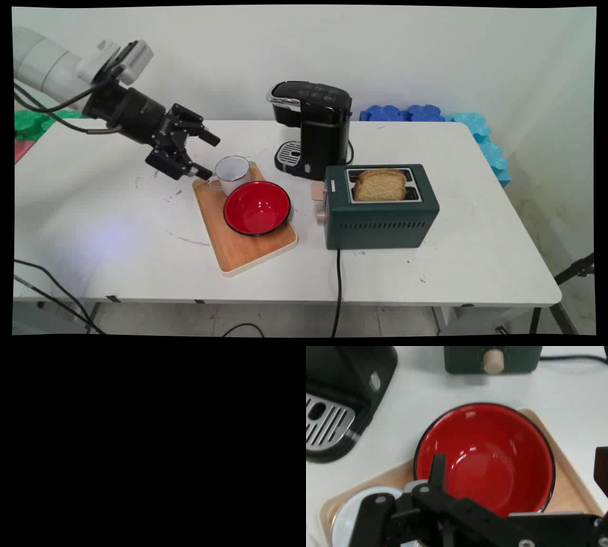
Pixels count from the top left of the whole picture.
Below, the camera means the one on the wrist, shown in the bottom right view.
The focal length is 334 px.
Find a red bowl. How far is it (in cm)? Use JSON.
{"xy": [484, 454], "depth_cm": 42.5}
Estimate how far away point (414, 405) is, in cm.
47.2
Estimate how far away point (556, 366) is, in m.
0.50
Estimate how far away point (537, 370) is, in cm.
49.7
